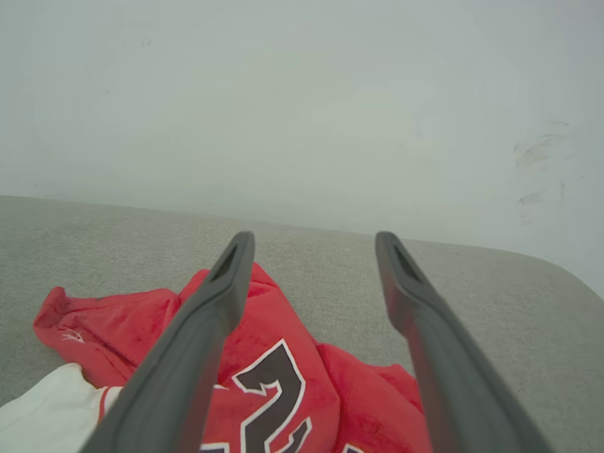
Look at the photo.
1. Pixel 89,321 vs pixel 93,286: is the first one nearer the camera?
1: No 2: Yes
2
2. I'm trying to tell which is farther from the camera, pixel 484,102 or pixel 195,332.
1: pixel 484,102 2: pixel 195,332
1
3. Along the viewing direction, how far away is pixel 603,430?
1: 21 cm 2: 11 cm 3: 5 cm
1
4. Tell me how far into the scene pixel 456,206 sits, measured from the camera.
1: 39 cm 2: 61 cm
2
5. Distance of pixel 304,251 from the lens?
1: 68 cm 2: 23 cm 3: 40 cm 4: 116 cm
3
